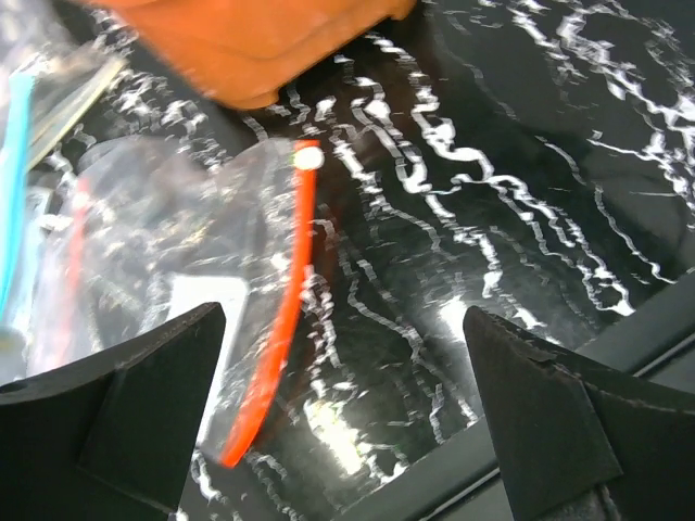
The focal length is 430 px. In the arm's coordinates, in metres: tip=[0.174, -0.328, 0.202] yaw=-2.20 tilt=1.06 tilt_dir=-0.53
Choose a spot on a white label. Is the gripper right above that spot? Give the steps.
White label: at (191, 290)
Spot straight below the gripper: (387, 334)
Gap right in the picture ≈ -0.174 m
Gap up in the picture ≈ 0.038 m
Picture right, in the arm's axes = (cos(yaw), sin(yaw)) = (cos(-2.20), sin(-2.20)) = (-0.589, -0.808)
Picture up, in the arm's axes = (-sin(yaw), cos(yaw)) = (0.808, -0.589)
Move = gap right * picture right + gap up * picture up = -0.174 * (-0.589, -0.808) + 0.038 * (0.808, -0.589) = (0.133, 0.118) m
Goal = tip + move = (0.174, -0.328) + (0.133, 0.118) = (0.307, -0.210) m
Distance to move = sqrt(0.133^2 + 0.118^2) = 0.178 m
Lined up (within 0.02 m)? 0.178 >= 0.02, so no
